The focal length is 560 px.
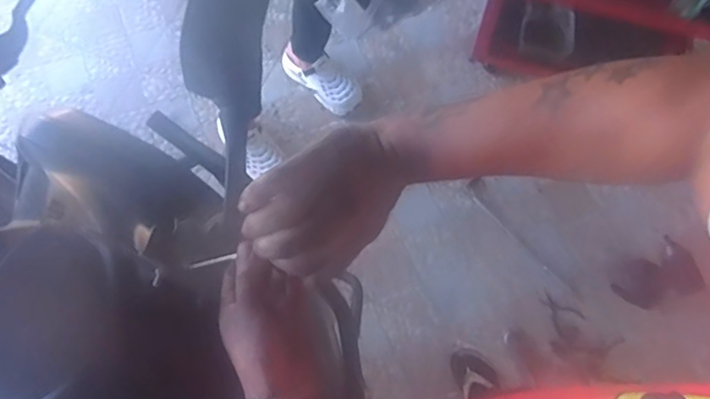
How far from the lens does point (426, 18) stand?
179.5 centimetres

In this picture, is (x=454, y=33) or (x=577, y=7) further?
(x=454, y=33)

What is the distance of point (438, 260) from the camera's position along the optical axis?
4.993ft

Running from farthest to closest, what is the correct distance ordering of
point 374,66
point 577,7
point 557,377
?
point 374,66 > point 577,7 > point 557,377

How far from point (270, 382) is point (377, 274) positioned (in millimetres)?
1081

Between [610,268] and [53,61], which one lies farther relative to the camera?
[53,61]

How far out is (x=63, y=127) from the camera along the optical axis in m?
0.64

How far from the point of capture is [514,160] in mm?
396

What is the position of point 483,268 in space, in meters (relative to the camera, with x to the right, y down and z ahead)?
(0.350, 0.187, 1.508)

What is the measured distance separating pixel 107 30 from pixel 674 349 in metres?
1.94

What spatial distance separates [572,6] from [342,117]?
0.72m

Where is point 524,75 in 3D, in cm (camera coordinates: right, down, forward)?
(52.4, -38.3, 172.0)

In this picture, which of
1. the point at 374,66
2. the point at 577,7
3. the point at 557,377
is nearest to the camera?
the point at 557,377

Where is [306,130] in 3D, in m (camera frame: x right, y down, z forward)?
(-0.147, -0.211, 1.708)

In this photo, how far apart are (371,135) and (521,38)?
1401 millimetres

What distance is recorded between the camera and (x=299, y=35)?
1.67 meters

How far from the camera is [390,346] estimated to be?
1.45 metres

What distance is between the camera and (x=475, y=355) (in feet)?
4.72

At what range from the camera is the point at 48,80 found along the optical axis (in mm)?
1804

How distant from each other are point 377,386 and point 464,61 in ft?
3.41

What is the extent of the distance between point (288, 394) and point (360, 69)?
146.6 centimetres

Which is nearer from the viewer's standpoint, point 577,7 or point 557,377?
point 557,377

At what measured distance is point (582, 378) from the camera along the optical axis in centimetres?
140.1
